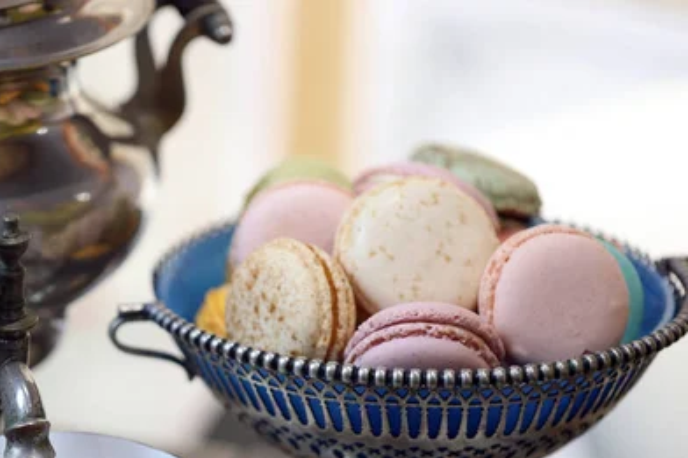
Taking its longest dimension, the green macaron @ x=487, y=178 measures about 4.6 centimetres.
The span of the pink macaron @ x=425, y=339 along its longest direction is 4.5 centimetres.
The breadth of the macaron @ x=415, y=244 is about 5.1 centimetres.
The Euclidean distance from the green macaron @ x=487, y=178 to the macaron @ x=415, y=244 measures 7.4 centimetres.
